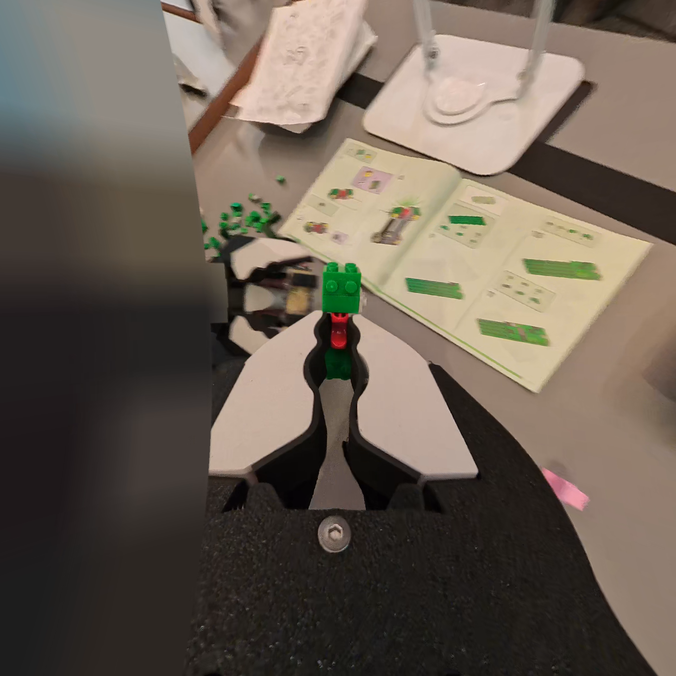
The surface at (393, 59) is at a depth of 43.1 centimeters.
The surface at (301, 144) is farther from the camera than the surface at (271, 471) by 39.3 centimeters.
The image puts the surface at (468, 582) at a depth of 4.4 centimeters.
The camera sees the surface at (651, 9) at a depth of 100.6 centimeters.
